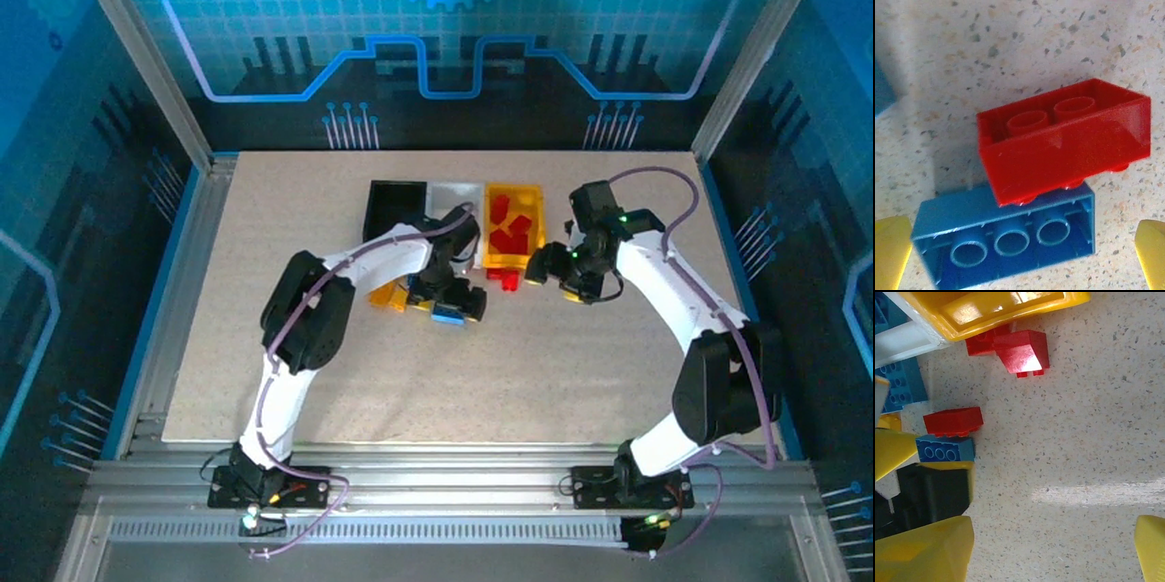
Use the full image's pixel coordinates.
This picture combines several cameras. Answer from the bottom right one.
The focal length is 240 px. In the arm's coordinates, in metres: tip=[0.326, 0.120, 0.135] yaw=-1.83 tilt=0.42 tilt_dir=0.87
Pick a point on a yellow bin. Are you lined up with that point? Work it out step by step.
Yellow bin: pixel (1037, 307)
Spot straight below the gripper: (1106, 441)
Error right in the picture ≈ -0.046 m
Error up in the picture ≈ 0.102 m
Picture right, in the arm's axes = (cos(yaw), sin(yaw)) = (cos(-1.83), sin(-1.83)) = (-0.256, -0.967)
Picture up, in the arm's axes = (-sin(yaw), cos(yaw)) = (0.967, -0.256)
Move = error right × picture right + error up × picture up = -0.046 × (-0.256, -0.967) + 0.102 × (0.967, -0.256) = (0.110, 0.018) m
Goal = tip + move = (0.326, 0.120) + (0.110, 0.018) = (0.436, 0.138) m
Length of the move = √(0.110² + 0.018²) = 0.111 m
Lined up (within 0.02 m)? 0.111 ≥ 0.02, so no
